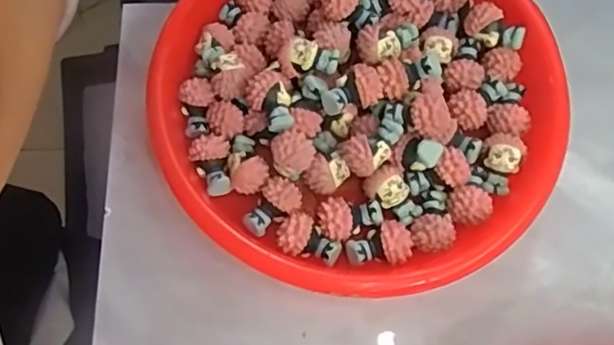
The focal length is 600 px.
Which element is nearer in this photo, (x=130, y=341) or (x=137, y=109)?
(x=130, y=341)

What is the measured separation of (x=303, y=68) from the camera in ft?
0.952

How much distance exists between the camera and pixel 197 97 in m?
0.295

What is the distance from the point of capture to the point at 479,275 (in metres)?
0.288

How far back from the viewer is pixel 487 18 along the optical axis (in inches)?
11.73

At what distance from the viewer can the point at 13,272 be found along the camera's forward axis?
1.388 feet

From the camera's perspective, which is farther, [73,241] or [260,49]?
[73,241]

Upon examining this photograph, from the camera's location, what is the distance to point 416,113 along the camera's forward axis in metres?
0.278

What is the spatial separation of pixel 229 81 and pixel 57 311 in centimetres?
25.4

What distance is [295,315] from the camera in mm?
281

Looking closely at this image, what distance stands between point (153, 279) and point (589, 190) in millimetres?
219

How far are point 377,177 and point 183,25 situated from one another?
0.125 meters

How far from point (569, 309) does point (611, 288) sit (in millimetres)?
24

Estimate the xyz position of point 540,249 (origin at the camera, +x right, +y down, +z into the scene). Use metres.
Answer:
(0.111, 0.037, 0.293)

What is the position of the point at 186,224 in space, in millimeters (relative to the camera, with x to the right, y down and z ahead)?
(-61, 26, 297)

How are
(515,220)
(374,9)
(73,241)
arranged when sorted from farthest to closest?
1. (73,241)
2. (374,9)
3. (515,220)

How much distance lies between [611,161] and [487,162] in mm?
72

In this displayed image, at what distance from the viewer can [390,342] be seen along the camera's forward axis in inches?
10.91

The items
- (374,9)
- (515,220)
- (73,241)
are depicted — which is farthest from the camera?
(73,241)

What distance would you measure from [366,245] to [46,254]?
0.980ft

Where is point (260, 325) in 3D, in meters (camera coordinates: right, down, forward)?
(-0.023, 0.071, 0.278)

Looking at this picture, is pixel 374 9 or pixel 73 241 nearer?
pixel 374 9

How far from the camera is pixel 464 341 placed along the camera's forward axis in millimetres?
279
